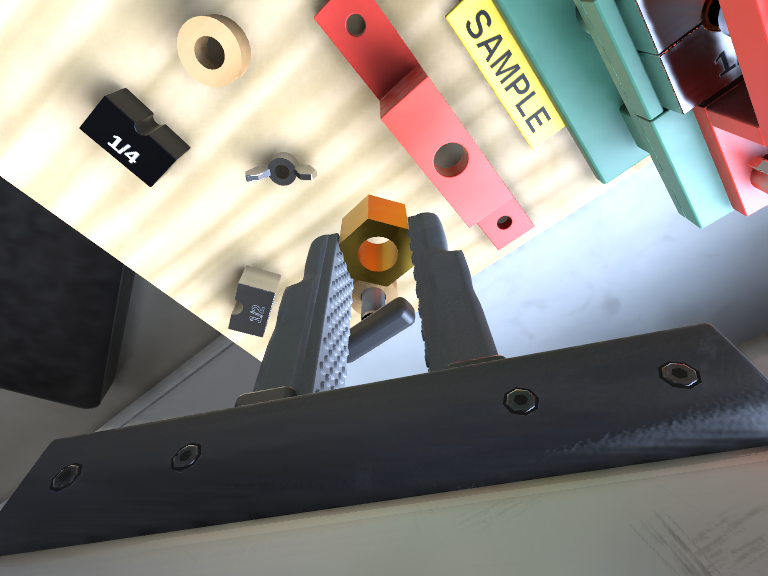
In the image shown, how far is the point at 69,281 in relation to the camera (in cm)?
114.7

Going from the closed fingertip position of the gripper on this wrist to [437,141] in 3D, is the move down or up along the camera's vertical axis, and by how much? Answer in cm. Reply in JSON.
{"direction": "up", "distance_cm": 5.7}

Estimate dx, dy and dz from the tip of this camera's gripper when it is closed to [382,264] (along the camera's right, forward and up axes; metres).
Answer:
(0.001, 0.000, -0.006)

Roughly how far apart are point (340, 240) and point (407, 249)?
0.075ft

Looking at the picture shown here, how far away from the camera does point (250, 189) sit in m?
0.27

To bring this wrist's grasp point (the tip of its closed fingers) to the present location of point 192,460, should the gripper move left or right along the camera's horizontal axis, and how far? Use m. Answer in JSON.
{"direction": "left", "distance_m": 0.027}

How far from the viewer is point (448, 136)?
0.667 ft

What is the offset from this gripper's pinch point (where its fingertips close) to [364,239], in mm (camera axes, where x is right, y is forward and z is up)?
(-5, -11, 2)

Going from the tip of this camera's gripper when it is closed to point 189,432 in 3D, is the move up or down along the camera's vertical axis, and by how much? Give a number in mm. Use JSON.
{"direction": "down", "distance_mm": 38}

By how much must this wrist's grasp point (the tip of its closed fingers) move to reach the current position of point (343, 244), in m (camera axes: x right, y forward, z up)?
(-0.012, -0.010, 0.000)

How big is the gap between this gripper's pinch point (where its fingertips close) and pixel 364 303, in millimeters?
120

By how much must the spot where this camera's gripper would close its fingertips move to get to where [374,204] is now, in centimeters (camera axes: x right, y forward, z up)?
(-0.2, -0.5, 1.5)

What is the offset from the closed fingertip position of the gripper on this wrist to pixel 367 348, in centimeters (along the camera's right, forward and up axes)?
(-0.8, 10.0, -5.0)

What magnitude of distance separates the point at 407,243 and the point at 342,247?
0.072 ft

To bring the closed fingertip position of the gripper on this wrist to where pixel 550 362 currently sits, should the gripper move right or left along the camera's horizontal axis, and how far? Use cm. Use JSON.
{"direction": "right", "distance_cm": 2.6}

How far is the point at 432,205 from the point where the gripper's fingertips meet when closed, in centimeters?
13.6

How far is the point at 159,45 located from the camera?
0.728 ft

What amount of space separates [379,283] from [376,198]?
1.21 inches

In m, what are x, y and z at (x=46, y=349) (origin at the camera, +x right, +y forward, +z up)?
(-1.028, 1.285, -0.187)

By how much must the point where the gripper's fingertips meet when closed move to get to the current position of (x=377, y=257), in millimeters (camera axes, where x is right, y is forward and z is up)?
(-1, 4, -3)
